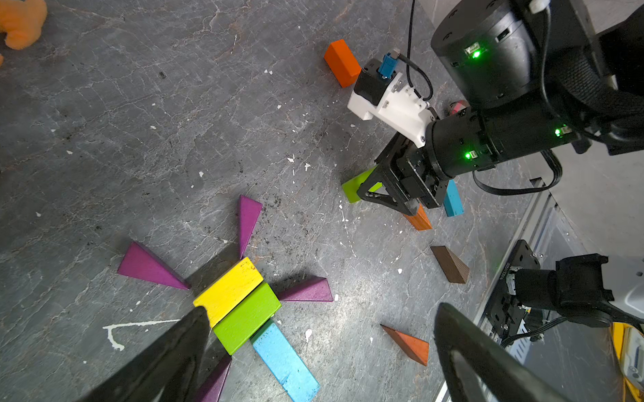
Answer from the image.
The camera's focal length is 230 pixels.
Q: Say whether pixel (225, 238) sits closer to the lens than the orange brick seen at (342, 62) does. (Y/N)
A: Y
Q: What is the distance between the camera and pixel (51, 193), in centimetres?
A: Roughly 20.5 centimetres from the viewpoint.
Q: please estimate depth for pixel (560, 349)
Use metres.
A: Its depth is about 0.467 metres.
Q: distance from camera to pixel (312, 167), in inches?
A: Somewhere near 12.6 inches.
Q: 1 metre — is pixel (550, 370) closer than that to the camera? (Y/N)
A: Y
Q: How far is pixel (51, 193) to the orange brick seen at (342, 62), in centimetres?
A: 36.8 centimetres or so.
